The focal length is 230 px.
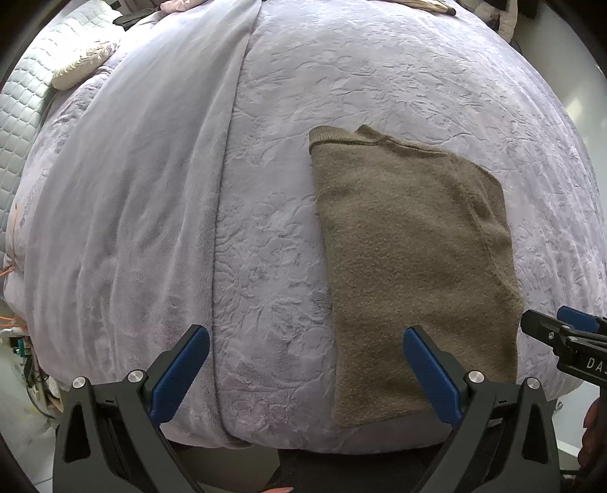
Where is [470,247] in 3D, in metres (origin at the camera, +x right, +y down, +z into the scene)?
(0.167, -0.011, 0.193)

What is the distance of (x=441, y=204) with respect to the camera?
0.215 m

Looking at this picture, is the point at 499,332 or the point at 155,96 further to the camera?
the point at 155,96

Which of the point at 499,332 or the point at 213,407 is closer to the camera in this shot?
the point at 499,332

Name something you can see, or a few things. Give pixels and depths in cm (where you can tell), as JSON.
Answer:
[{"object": "lilac bedspread", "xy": [266, 189], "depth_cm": 25.3}, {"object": "pillow", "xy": [82, 65]}]

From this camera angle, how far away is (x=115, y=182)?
260 millimetres

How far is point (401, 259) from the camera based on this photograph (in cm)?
19.2

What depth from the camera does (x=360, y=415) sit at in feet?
0.526

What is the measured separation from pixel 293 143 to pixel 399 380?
280 mm

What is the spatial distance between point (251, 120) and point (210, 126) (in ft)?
0.194

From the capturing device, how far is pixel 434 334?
0.564 feet

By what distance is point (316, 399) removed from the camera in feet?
0.658

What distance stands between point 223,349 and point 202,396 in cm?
6.3

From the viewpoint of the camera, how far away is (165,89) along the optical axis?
29.0 centimetres

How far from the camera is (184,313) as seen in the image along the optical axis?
0.729 feet

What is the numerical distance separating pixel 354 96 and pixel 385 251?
0.247m

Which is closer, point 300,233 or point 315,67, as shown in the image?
point 300,233

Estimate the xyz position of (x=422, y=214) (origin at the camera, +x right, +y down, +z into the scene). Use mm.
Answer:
(118, -44, 209)
